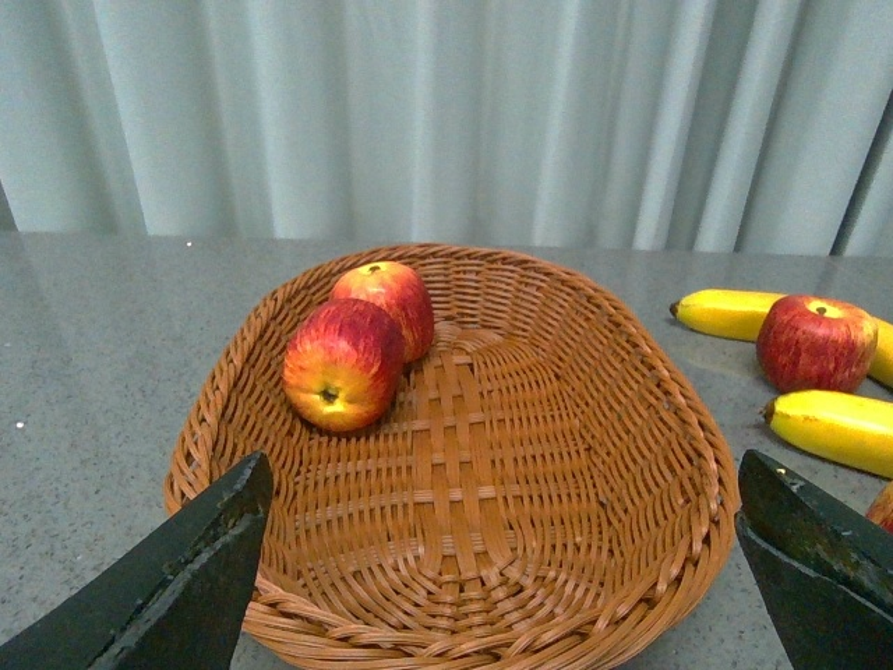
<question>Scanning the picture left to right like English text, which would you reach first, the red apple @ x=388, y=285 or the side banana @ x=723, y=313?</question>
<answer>the red apple</answer>
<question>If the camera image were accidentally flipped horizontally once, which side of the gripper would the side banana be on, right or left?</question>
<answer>left</answer>
